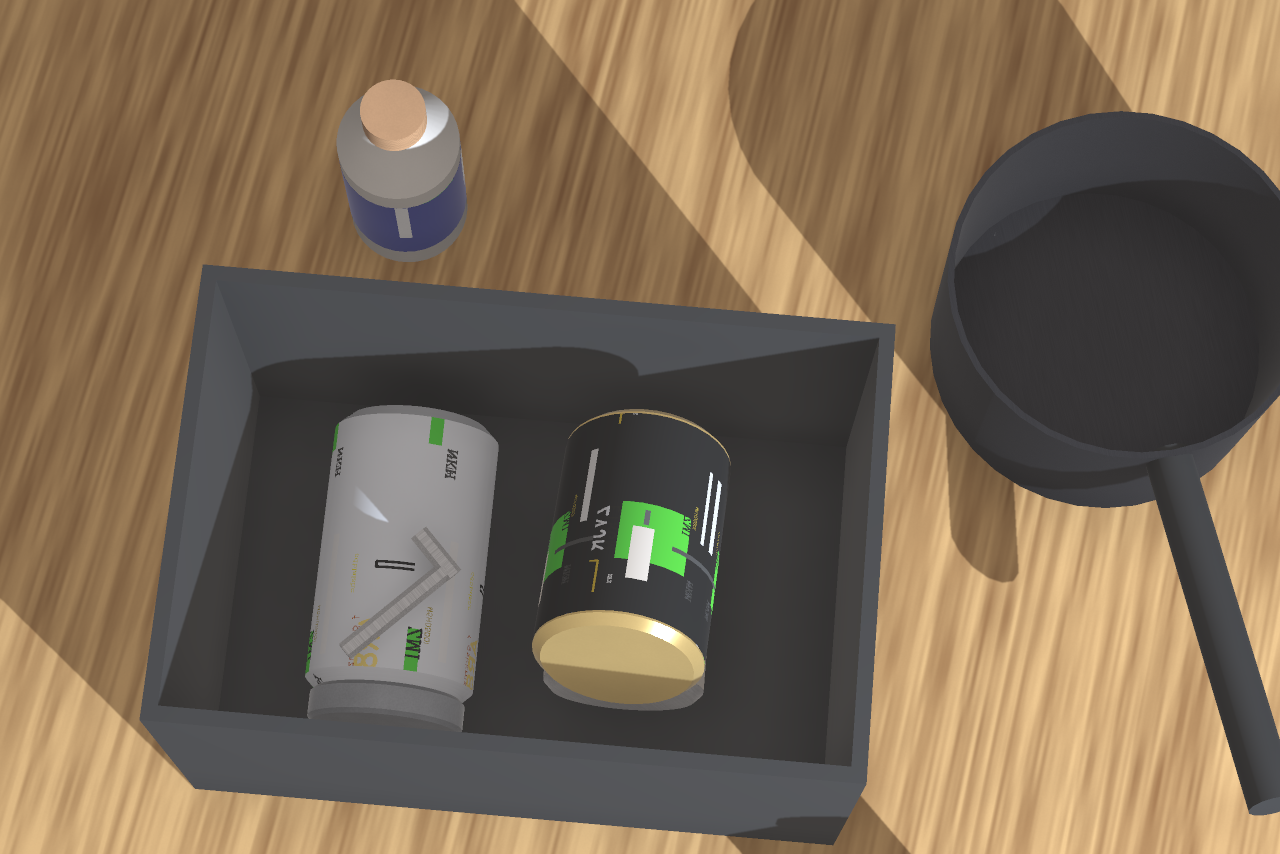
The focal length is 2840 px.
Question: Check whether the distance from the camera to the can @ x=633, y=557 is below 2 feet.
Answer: no

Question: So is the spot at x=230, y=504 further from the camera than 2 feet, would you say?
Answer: yes

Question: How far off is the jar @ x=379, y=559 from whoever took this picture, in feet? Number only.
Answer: 4.2

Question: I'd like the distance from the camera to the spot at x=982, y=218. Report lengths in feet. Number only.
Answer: 4.5

